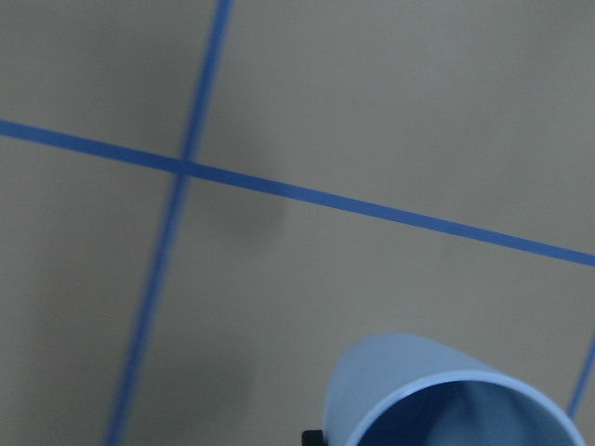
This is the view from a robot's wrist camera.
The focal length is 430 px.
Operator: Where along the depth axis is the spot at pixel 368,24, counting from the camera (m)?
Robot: Maybe 0.317 m.
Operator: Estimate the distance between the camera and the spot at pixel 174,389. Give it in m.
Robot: About 0.328 m from the camera.
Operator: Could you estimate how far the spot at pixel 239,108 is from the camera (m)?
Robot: The spot at pixel 239,108 sits about 0.307 m away.
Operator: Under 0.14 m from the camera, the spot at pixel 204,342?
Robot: No
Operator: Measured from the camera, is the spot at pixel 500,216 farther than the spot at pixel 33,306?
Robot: Yes
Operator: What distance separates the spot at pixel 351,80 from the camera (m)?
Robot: Roughly 0.320 m from the viewpoint.
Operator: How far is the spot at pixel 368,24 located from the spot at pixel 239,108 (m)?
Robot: My estimate is 0.114 m.
